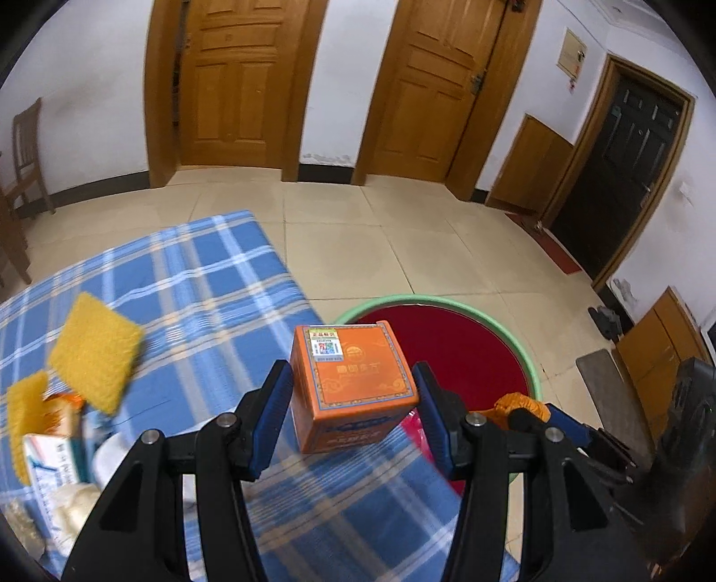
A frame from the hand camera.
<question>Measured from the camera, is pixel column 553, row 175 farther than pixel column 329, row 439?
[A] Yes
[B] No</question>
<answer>A</answer>
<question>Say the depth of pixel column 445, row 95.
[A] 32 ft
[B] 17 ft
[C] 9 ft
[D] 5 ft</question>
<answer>D</answer>
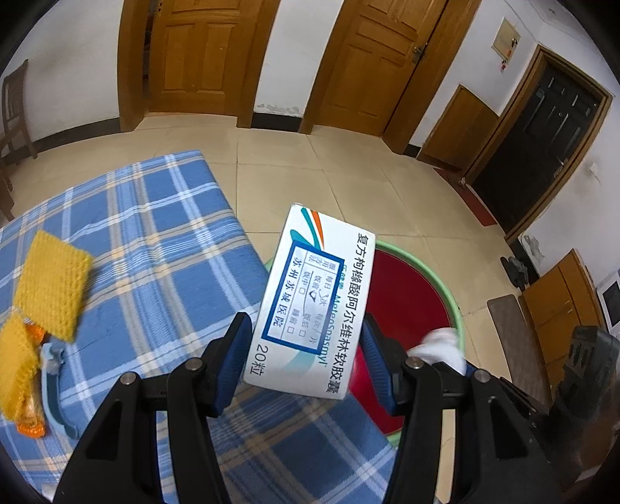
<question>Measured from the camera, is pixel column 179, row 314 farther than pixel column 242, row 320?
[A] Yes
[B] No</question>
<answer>A</answer>
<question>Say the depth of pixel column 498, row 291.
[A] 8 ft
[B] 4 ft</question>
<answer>B</answer>
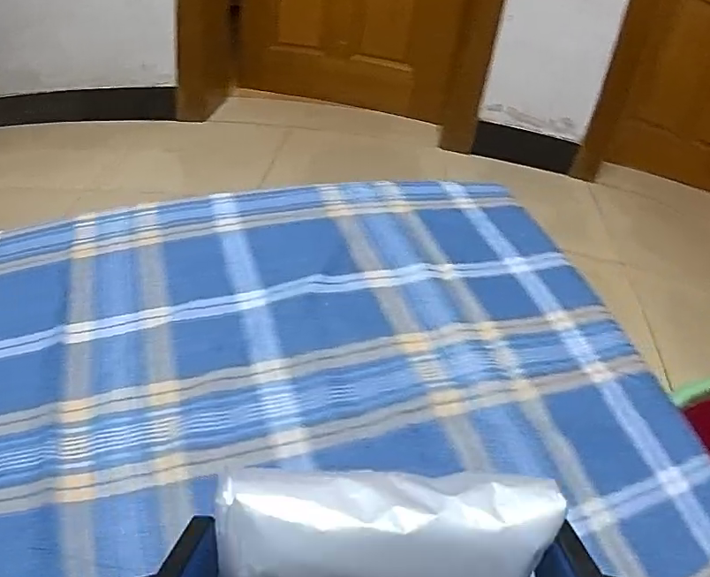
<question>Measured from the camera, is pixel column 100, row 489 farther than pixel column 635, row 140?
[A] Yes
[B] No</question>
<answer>B</answer>
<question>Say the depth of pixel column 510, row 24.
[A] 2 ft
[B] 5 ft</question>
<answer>B</answer>
